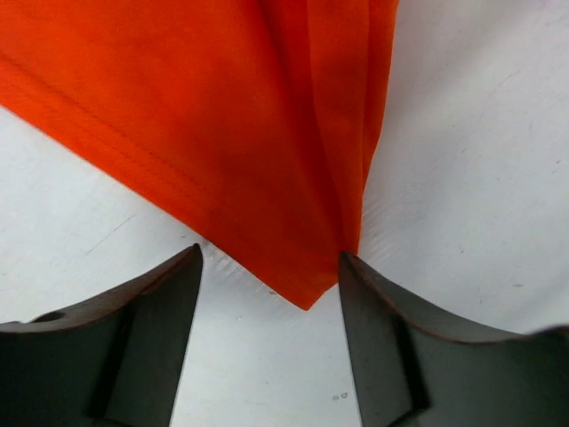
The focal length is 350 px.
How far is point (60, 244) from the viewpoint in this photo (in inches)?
6.10

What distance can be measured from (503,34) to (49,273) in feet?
0.712

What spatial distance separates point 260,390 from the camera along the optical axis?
197mm

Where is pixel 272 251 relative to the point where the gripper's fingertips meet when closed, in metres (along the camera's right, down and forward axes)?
(0.001, -0.001, 0.011)

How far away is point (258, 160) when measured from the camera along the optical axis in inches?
5.65

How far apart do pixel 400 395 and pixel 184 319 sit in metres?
0.080

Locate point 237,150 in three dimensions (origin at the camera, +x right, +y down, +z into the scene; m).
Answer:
(-0.018, -0.026, 0.142)

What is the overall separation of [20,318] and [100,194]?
83 mm

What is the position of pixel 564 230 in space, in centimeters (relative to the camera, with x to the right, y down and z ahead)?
(13.5, 0.7, 16.5)

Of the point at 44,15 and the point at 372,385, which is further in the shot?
the point at 44,15

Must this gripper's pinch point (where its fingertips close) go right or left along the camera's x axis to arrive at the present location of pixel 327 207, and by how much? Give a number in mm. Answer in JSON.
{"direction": "right", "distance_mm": 25}

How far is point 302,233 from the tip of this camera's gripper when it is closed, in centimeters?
1.9

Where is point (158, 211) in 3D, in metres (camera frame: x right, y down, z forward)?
(-0.054, -0.002, 0.151)

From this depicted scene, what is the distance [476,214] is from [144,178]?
5.86 inches

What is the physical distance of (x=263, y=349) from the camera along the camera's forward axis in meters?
0.185

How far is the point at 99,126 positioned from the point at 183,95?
0.116 ft

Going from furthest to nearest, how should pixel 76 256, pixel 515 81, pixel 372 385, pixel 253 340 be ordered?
pixel 253 340 → pixel 76 256 → pixel 515 81 → pixel 372 385

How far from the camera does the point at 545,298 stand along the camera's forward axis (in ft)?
0.595

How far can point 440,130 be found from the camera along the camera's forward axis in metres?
0.143

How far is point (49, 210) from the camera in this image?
0.487 feet

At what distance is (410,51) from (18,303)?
8.20 inches

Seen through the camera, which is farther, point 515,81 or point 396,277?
point 396,277

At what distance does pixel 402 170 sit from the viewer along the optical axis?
14.9 cm

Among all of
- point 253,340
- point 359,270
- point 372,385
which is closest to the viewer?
point 372,385

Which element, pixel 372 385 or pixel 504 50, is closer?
pixel 372 385

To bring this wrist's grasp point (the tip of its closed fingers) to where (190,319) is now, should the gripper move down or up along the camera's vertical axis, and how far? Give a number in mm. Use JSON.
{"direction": "down", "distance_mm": 23}

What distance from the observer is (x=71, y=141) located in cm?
13.6
